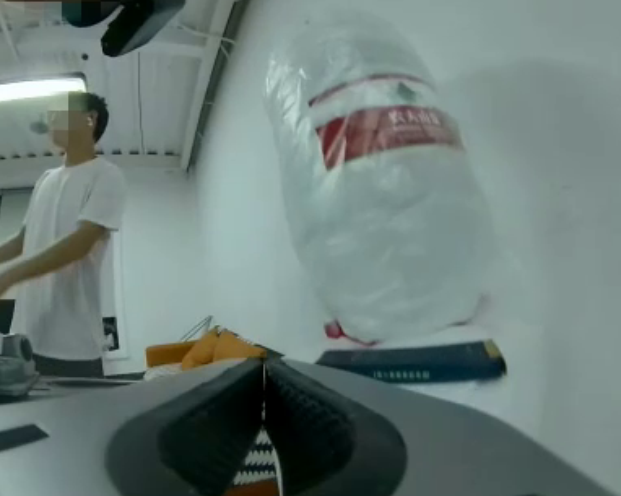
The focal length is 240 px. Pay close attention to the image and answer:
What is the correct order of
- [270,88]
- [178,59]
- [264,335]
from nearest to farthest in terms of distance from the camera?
[270,88] < [264,335] < [178,59]

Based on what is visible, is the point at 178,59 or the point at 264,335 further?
the point at 178,59

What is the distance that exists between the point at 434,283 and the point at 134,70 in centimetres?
252.8

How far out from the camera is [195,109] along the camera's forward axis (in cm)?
194.4

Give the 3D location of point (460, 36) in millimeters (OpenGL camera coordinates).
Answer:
(292, 376, -338)

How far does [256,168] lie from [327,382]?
4.065 feet

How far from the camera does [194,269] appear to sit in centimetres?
266.7

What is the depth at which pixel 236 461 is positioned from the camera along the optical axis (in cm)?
7.5

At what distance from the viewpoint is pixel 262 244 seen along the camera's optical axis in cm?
117.7

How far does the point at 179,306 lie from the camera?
98.97 inches

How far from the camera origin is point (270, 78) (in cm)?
33.0

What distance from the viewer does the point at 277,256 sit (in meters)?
1.049

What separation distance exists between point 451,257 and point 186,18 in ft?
7.136

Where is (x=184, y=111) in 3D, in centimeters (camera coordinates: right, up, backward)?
(-128.4, 144.2, -214.2)

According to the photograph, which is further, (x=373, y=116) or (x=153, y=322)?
(x=153, y=322)

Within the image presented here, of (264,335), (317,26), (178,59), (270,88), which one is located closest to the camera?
(317,26)

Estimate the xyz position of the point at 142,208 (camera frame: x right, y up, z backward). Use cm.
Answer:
(-203.4, 46.9, -254.2)

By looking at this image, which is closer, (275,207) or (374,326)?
(374,326)

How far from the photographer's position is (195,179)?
277.9 cm

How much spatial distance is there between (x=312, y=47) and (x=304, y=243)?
25.5cm

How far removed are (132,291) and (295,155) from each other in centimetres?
291.0

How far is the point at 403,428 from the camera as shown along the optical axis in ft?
0.181

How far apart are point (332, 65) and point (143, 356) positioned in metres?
3.103
